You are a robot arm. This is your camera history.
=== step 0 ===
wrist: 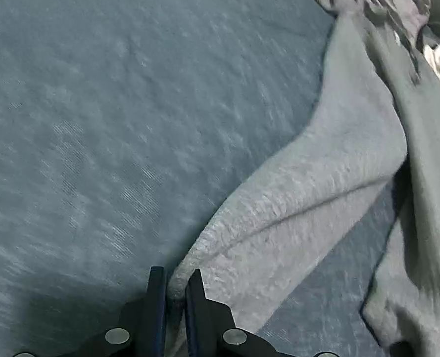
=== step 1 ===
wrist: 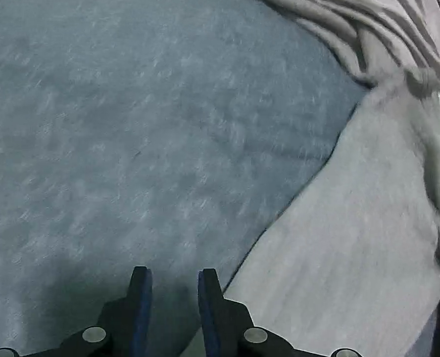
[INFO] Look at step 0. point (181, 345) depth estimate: 5.1 inches.
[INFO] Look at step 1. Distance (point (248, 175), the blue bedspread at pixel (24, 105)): 6.7 inches.
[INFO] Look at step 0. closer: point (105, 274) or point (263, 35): Point (105, 274).
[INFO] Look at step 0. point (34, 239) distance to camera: 5.9 inches.
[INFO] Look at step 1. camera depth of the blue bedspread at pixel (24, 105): 7.2 inches.
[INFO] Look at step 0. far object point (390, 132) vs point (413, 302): Point (390, 132).
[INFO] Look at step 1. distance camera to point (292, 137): 9.8 inches.
